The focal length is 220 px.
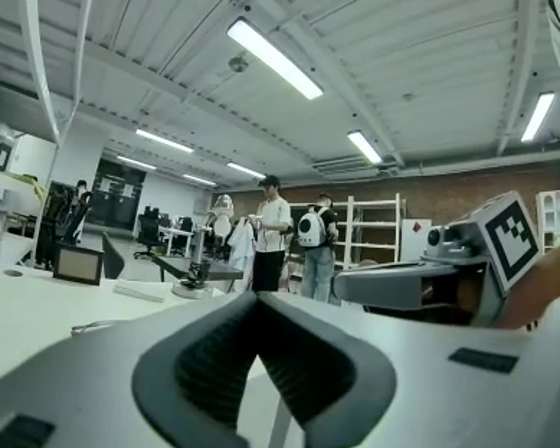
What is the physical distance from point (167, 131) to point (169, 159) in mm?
1088

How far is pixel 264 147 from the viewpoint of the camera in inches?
174.73

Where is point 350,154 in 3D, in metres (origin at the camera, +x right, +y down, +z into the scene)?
(1.540, -1.436, 4.430)

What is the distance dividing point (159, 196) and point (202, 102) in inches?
113.44

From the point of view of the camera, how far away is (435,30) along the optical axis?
1.31 m

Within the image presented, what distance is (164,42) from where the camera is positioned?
1.65 metres

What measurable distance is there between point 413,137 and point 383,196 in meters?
1.55

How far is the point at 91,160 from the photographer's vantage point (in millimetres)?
3704

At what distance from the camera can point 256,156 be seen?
5021mm

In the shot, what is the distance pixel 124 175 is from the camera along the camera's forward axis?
4.45m

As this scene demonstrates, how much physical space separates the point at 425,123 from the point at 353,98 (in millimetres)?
1558

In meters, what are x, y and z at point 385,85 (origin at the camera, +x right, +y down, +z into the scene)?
(1.346, -1.624, 2.219)

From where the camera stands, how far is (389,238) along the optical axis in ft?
14.29

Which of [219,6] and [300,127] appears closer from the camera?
[219,6]

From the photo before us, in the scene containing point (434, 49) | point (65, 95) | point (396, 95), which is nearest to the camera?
point (65, 95)

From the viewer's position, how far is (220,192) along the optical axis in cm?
562.8

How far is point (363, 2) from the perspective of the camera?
3.877 ft

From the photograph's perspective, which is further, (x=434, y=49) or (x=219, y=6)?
(x=434, y=49)

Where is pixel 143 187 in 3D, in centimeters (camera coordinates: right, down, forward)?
(-315.2, -74.2, 438.6)

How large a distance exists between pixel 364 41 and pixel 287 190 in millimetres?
4568

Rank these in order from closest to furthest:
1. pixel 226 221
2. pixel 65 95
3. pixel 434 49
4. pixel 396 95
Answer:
pixel 226 221, pixel 65 95, pixel 434 49, pixel 396 95

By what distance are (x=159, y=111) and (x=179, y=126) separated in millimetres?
576

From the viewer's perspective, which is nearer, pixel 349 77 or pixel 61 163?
pixel 349 77
